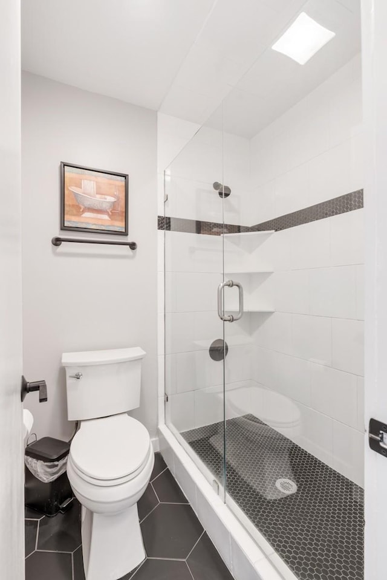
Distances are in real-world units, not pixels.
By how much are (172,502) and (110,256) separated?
4.97 feet

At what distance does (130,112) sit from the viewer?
1.92 meters

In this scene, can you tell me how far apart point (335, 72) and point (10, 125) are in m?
1.53

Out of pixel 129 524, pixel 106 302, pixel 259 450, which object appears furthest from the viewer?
pixel 106 302

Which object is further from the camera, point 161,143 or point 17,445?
point 161,143

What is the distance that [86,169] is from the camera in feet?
5.77

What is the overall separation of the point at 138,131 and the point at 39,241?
1040 millimetres

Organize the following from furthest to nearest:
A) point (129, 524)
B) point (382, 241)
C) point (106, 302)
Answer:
point (106, 302) → point (129, 524) → point (382, 241)

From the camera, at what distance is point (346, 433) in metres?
1.32

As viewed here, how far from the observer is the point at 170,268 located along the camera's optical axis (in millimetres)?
1979

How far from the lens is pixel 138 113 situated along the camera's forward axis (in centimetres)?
194

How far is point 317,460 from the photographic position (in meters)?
1.40

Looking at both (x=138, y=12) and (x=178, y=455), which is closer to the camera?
(x=138, y=12)

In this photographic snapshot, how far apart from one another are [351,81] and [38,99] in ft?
5.68

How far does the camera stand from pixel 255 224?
1.71m

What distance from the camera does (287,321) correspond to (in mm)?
1654

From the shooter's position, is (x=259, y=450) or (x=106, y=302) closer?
(x=259, y=450)

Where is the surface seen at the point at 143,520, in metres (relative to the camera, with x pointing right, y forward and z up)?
(-0.26, 1.37, -1.17)

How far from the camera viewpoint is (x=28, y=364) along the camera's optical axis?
1.61 metres

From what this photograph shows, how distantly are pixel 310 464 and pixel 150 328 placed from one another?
1239mm

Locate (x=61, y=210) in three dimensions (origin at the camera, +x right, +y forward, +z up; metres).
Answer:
(-0.82, 1.69, 0.49)

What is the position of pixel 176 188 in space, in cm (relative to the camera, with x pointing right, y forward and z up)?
(-12, 191, 72)

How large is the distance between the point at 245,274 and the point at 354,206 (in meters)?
0.65
